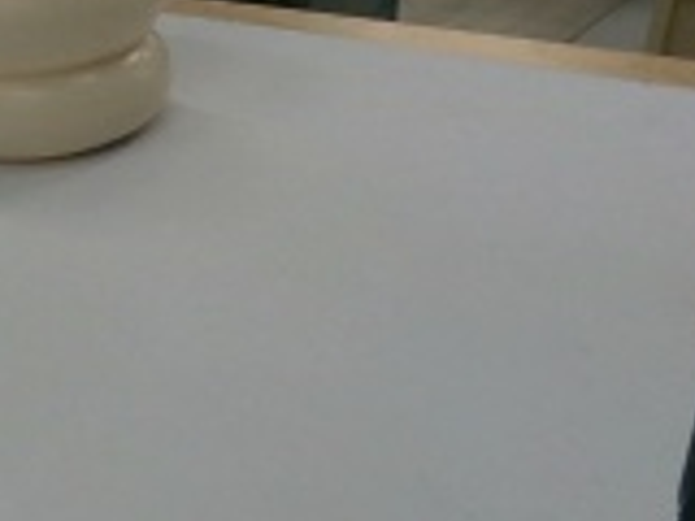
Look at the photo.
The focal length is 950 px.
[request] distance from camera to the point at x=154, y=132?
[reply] 14.7 inches
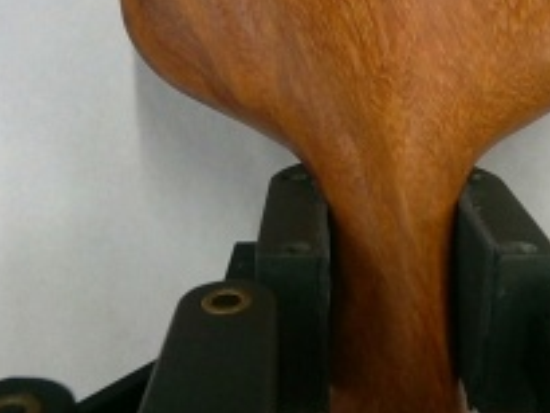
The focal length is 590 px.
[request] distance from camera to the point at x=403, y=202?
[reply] 3.4 inches
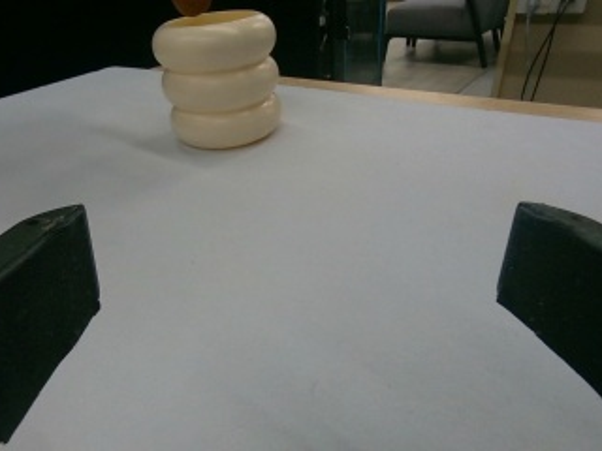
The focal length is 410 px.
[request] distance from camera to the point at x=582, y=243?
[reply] 3.0 inches
